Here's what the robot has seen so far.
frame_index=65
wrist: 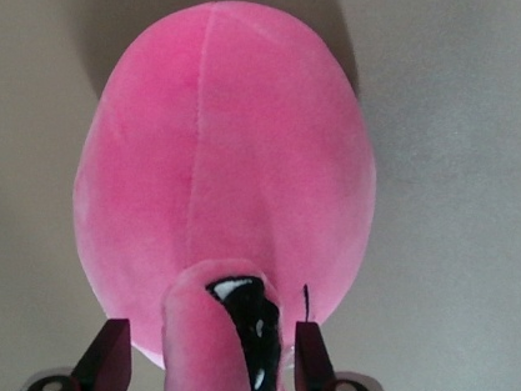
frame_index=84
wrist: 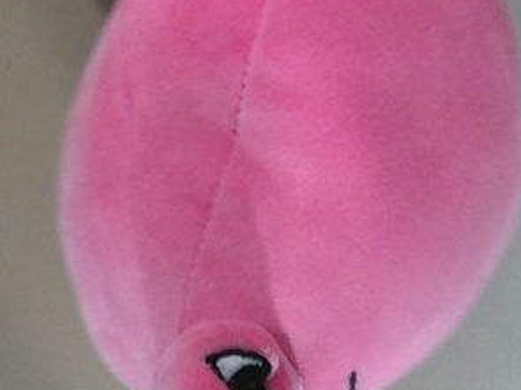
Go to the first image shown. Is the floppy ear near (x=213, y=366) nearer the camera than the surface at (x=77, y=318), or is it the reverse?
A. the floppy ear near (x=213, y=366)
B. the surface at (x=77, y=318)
A.

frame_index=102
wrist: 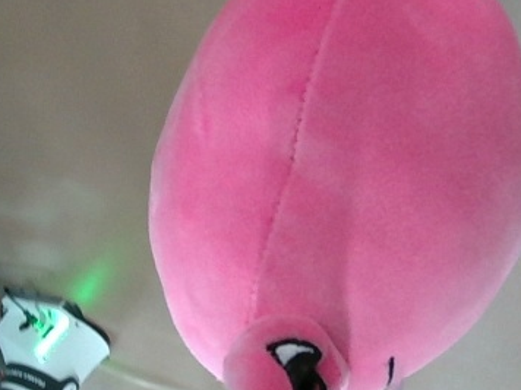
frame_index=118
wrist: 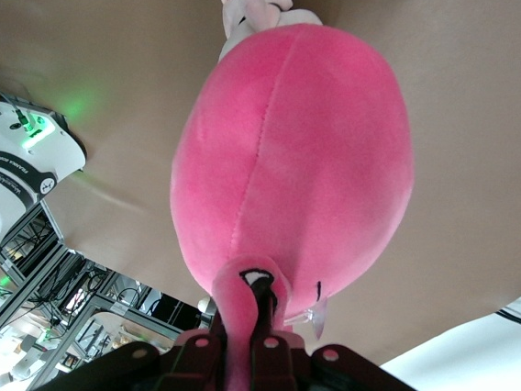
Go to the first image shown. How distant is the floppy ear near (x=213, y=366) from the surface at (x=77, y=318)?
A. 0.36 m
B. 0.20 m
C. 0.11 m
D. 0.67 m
A.

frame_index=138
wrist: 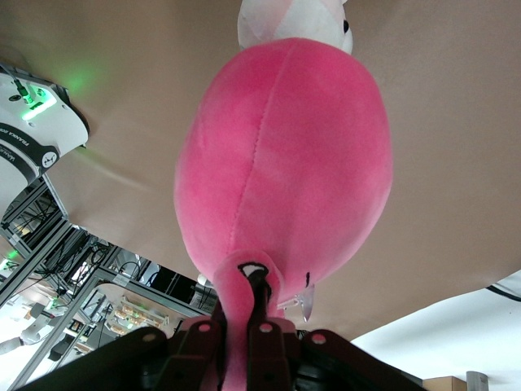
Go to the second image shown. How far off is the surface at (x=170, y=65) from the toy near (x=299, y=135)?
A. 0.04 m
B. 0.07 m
A.

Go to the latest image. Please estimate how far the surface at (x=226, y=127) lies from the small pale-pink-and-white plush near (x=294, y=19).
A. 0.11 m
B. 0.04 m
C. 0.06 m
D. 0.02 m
A.

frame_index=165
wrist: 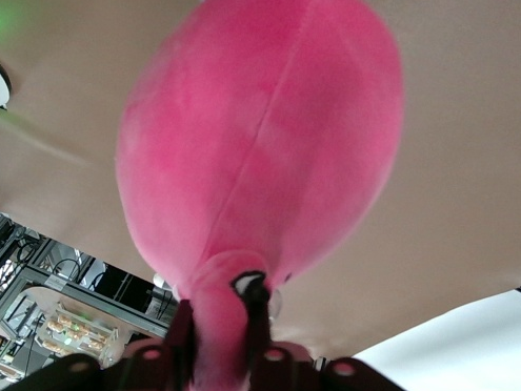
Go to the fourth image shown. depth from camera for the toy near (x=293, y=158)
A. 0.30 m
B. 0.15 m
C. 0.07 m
B.

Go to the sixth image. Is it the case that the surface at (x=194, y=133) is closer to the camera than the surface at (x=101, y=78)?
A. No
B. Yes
B.

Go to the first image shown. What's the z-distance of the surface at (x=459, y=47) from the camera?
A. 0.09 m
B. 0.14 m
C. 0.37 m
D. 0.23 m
D.

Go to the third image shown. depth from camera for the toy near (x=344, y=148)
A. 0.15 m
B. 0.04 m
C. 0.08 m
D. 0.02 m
A.

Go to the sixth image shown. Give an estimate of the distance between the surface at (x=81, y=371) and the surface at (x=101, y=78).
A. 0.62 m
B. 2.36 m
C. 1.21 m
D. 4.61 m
A.

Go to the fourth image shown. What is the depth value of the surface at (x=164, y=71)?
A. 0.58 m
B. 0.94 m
A.

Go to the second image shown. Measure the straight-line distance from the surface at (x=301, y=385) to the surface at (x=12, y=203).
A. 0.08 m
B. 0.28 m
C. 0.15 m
B.

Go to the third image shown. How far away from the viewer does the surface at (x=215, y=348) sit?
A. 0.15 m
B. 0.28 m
A.

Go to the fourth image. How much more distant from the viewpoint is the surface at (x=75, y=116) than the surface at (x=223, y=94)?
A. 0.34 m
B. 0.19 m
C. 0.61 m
C.

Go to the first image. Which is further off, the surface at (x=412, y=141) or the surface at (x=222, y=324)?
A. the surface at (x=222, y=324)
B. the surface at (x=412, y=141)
B.

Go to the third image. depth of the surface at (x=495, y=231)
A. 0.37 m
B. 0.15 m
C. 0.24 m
B.

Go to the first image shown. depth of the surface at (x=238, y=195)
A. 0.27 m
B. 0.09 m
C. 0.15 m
C.

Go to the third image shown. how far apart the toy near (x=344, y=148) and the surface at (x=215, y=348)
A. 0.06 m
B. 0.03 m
A.

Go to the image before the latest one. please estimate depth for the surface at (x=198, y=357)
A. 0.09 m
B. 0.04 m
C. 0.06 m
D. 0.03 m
A.

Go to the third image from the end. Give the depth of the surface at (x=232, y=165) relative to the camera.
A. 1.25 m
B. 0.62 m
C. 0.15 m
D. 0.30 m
C.

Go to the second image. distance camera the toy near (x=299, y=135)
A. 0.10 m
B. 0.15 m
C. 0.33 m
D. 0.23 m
B.

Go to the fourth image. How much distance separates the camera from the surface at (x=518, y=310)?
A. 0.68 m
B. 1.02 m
A.

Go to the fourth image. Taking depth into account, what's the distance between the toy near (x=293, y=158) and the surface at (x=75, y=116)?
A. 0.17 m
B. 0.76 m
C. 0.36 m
B.

